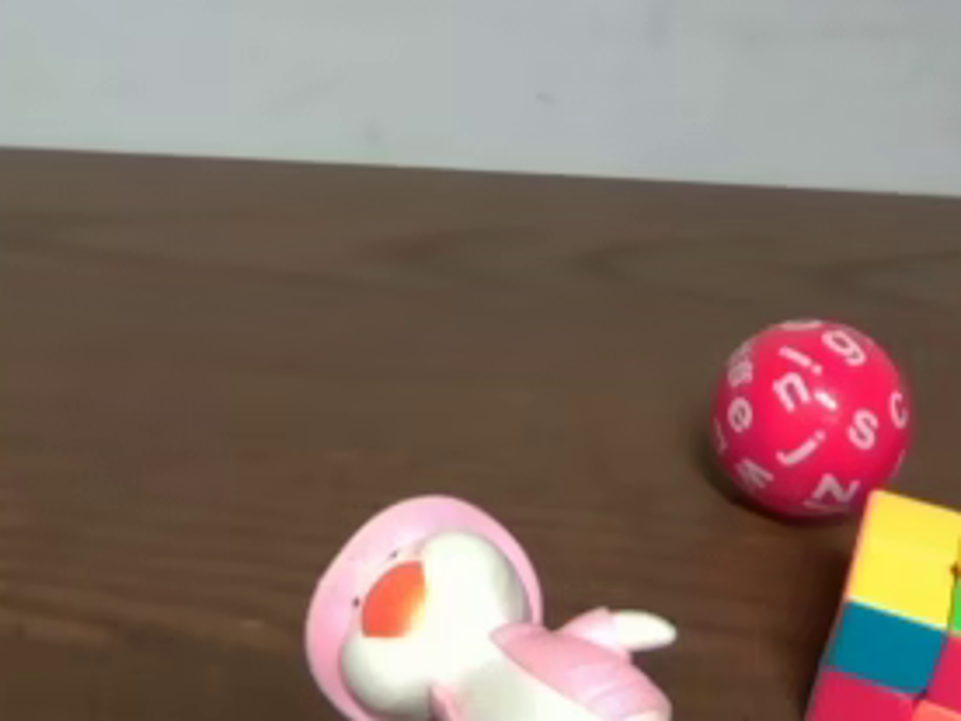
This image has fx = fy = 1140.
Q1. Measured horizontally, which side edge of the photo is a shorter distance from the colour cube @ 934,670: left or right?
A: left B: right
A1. B

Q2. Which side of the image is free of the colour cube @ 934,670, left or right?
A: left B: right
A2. A

